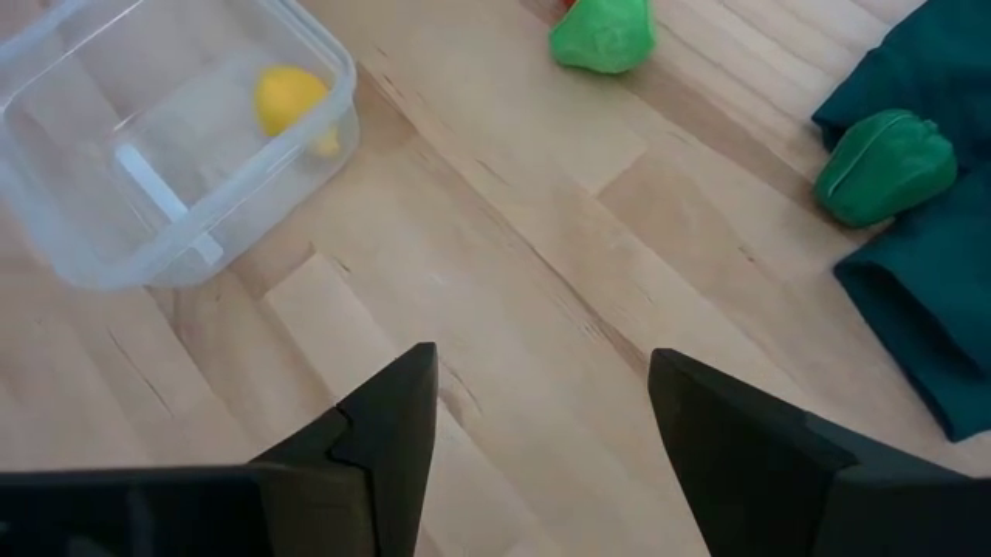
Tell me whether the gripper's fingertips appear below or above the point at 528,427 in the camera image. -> above
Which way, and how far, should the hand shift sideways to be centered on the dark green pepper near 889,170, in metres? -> right: 0.179m
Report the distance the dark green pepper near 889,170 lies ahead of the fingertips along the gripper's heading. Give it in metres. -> 0.147m
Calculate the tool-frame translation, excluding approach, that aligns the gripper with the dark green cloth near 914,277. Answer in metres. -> right: 0.183m, down: 0.022m
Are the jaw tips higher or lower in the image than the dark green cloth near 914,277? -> lower
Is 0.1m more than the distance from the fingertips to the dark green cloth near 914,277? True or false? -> false
